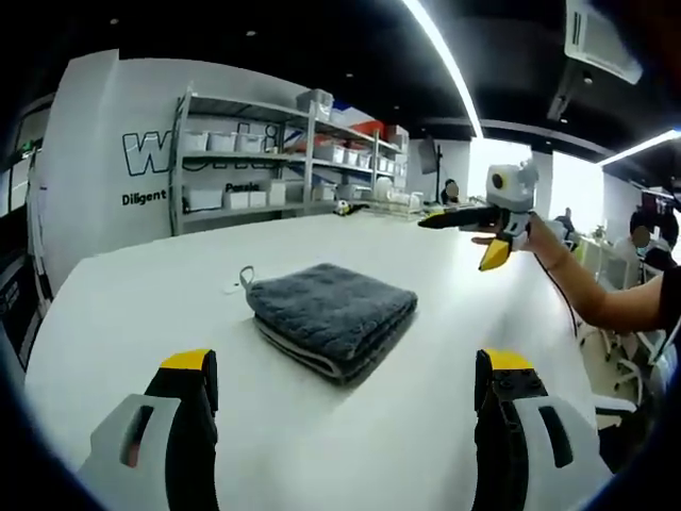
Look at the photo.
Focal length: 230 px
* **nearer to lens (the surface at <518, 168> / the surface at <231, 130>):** The surface at <518, 168>
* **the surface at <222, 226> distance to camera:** 2.37 meters
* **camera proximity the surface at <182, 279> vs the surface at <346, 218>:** The surface at <182, 279>
